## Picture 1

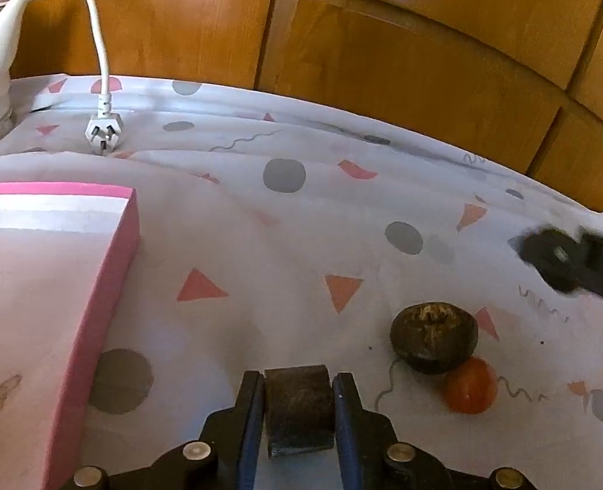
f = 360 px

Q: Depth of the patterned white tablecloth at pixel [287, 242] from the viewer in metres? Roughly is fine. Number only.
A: 0.22
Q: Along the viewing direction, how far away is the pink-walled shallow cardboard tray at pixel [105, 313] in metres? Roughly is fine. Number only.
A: 0.14
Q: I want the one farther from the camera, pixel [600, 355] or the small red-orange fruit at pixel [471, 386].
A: pixel [600, 355]
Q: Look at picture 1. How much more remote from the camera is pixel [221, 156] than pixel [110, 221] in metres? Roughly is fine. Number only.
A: 0.08
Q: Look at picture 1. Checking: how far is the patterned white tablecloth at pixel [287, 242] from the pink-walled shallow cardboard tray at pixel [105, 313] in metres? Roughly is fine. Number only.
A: 0.12
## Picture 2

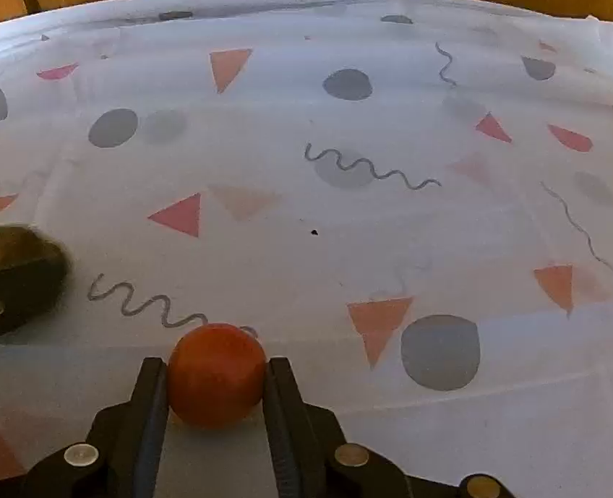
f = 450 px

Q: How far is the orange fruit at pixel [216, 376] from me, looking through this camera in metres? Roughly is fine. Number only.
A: 0.11
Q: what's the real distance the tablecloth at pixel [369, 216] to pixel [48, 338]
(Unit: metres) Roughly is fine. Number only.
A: 0.14
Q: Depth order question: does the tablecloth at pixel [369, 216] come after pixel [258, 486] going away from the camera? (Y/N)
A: Y.
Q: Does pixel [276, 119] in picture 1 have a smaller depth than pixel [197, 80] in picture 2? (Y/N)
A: N.
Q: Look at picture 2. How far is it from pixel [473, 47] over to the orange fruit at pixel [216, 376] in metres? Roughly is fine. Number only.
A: 0.25
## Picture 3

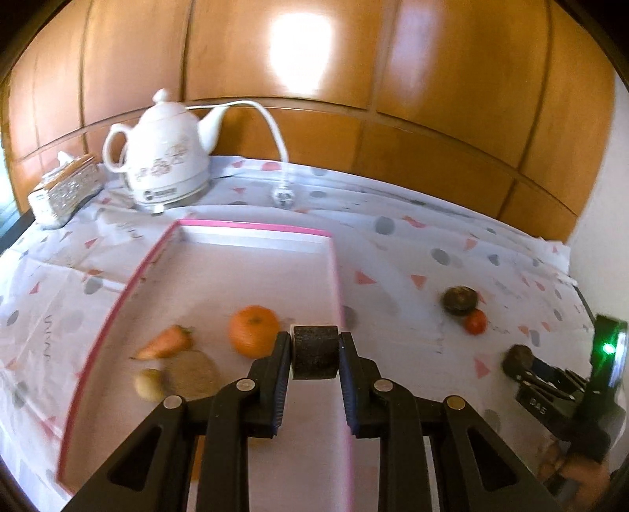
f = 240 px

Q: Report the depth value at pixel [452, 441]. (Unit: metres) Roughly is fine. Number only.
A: 0.05
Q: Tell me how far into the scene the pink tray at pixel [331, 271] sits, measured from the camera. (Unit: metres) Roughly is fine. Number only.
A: 0.23
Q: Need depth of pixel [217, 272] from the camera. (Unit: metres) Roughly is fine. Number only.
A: 0.24
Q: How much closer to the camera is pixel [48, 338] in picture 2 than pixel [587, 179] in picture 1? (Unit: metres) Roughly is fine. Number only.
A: 0.30
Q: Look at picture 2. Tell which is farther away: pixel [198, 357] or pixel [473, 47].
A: pixel [473, 47]
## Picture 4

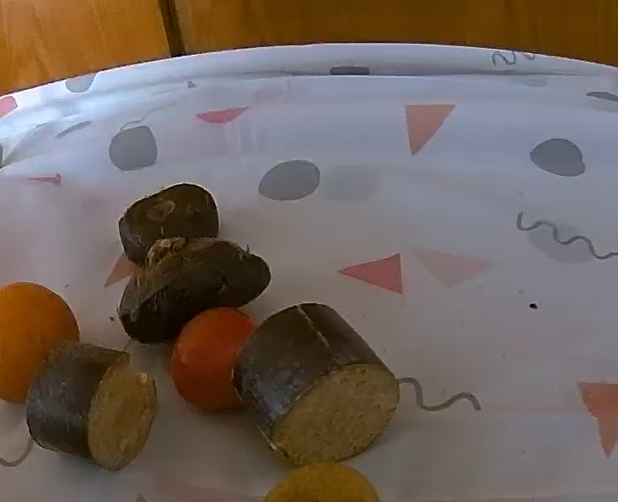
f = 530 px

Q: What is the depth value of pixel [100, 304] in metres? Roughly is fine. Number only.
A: 0.20
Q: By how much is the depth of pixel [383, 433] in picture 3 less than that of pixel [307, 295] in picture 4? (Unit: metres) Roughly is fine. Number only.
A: 0.12
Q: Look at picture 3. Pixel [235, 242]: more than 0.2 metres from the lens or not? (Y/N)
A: Y.
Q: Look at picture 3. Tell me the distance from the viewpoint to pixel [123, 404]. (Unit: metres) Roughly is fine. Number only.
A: 0.12
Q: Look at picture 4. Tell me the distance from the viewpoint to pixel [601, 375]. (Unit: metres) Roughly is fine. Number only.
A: 0.14
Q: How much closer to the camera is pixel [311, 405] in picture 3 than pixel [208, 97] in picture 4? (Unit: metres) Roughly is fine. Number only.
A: 0.22
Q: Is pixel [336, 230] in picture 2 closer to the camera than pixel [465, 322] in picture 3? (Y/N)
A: Y.
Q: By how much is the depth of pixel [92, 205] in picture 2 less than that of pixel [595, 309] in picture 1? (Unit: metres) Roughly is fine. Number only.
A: 0.09
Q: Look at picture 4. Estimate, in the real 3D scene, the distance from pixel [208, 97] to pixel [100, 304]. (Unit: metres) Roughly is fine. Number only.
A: 0.22
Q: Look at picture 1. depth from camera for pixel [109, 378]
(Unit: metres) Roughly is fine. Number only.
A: 0.12
